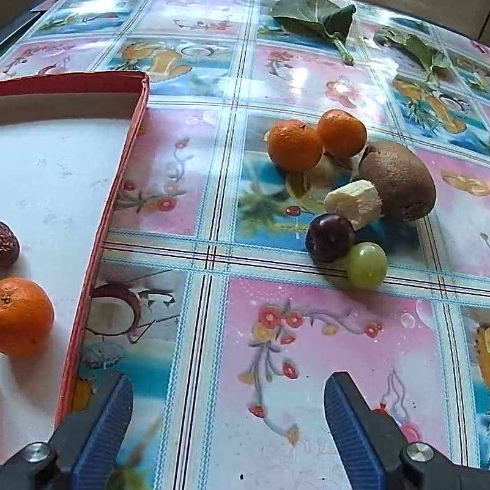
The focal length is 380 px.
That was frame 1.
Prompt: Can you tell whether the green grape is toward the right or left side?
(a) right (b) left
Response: a

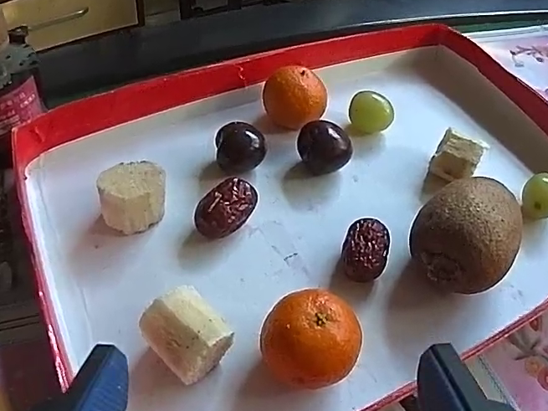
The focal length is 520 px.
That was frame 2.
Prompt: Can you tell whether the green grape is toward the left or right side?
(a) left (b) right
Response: b

